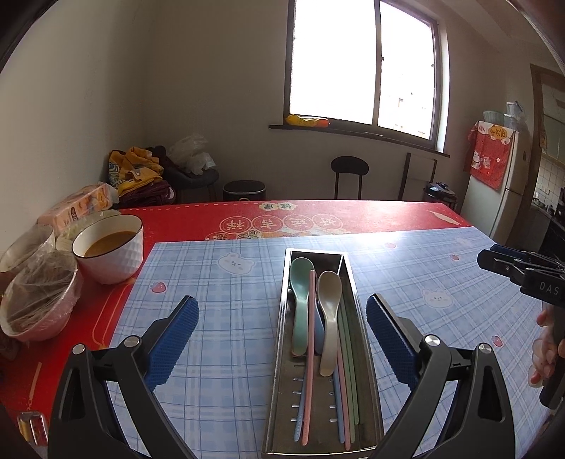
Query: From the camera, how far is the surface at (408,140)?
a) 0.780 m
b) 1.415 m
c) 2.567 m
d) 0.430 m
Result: b
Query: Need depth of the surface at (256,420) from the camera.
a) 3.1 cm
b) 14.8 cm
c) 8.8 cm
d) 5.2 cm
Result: b
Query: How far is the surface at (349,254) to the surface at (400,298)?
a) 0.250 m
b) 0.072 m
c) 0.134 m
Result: c
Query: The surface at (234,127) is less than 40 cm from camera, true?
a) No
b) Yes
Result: a
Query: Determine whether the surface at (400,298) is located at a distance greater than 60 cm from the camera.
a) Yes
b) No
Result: b
